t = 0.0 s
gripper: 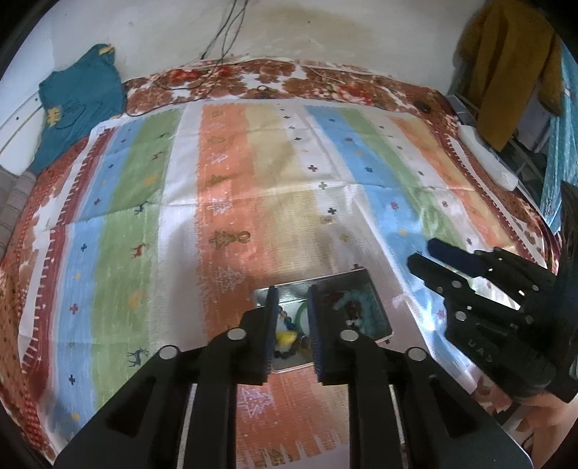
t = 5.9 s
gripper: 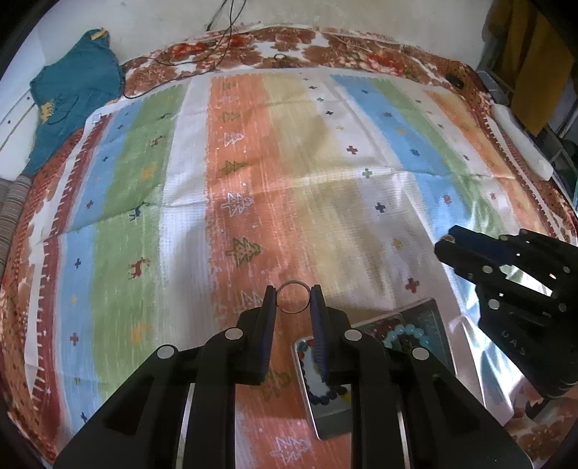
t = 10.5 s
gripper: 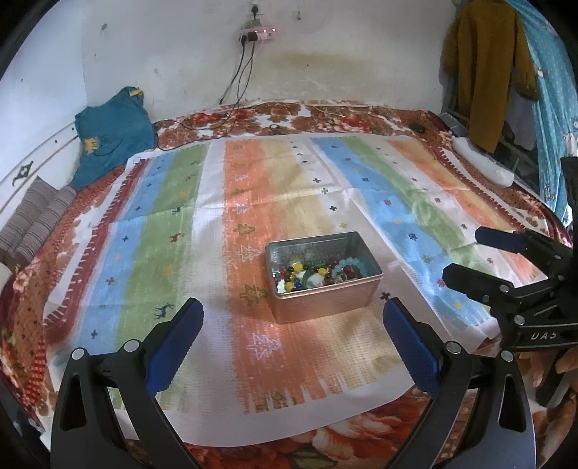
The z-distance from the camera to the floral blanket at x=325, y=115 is 93.7 centimeters.
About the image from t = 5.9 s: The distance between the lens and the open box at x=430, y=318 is 17.4 centimeters.
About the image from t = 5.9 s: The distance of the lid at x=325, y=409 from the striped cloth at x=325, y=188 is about 27.5 centimeters.
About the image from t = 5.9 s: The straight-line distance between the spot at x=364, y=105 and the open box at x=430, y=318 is 44.9 centimeters.
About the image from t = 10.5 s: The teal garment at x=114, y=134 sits 67.3 centimeters from the camera.
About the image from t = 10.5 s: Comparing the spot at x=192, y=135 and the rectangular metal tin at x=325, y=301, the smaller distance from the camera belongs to the rectangular metal tin at x=325, y=301.
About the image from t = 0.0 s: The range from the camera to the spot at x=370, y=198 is 41.5 centimeters.
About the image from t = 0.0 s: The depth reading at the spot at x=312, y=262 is 33.0 centimeters.
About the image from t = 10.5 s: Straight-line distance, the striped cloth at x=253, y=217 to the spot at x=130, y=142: 71.2 centimeters.
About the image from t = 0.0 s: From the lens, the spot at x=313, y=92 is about 70.8 centimeters away.
